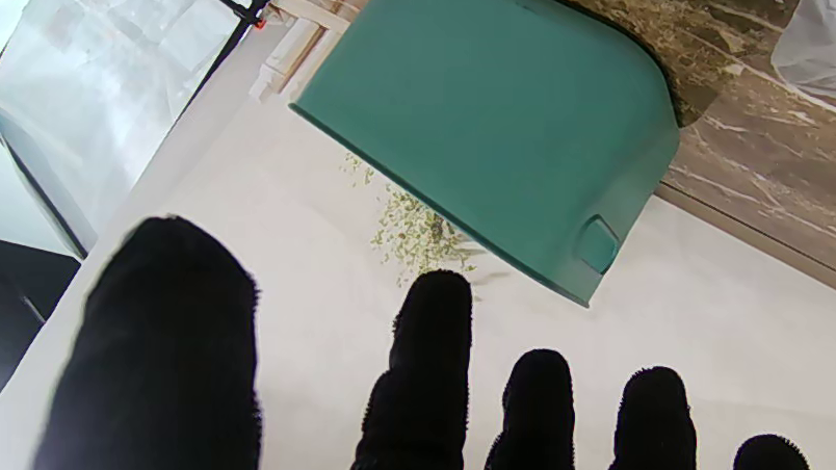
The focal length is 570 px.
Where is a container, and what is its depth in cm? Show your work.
Position in the image: (488, 114)
Edge pixels: (434, 210), (578, 9)
Apparent span = sqrt((578 - 434)^2 + (210 - 9)^2) = 247 px
True span: about 14.4 cm
Distance = focal length * true span / apparent span = 570 * 14.4 / 247 = 33.2 cm
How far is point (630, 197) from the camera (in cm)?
38.7
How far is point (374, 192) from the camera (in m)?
0.86
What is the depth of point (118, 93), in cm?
189.0
